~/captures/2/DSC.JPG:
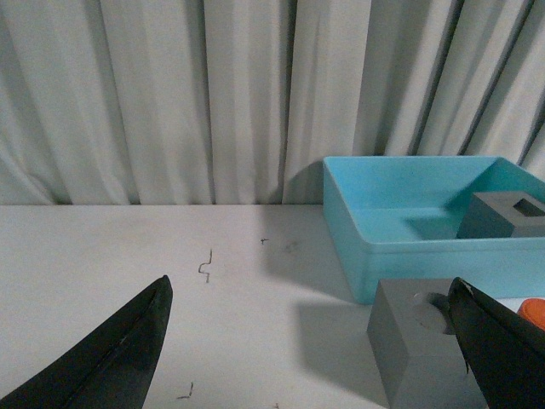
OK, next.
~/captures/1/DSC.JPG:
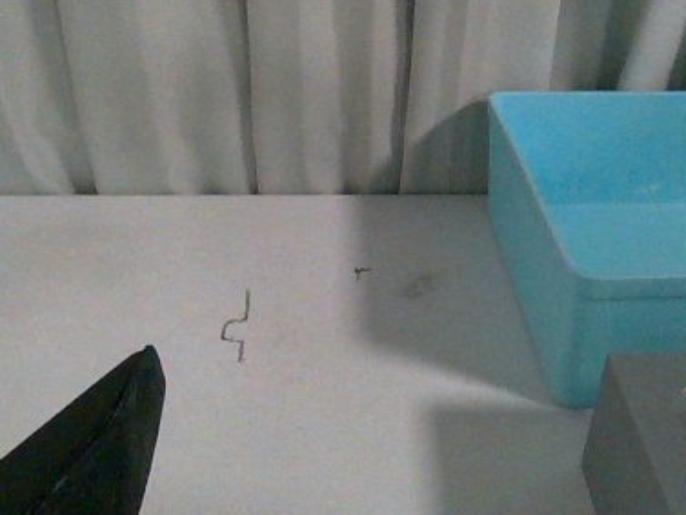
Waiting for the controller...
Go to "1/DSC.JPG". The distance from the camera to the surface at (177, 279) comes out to 20.8 in.
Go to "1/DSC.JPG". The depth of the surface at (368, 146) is 23.1 in.
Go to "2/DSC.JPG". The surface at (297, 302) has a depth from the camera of 16.7 in.
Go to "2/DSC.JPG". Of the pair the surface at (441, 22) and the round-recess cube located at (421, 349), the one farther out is the surface at (441, 22).
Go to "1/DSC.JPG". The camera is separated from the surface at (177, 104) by 22.1 in.
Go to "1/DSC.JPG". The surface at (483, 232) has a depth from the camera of 22.6 in.
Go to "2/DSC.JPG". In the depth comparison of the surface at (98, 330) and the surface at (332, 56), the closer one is the surface at (98, 330).
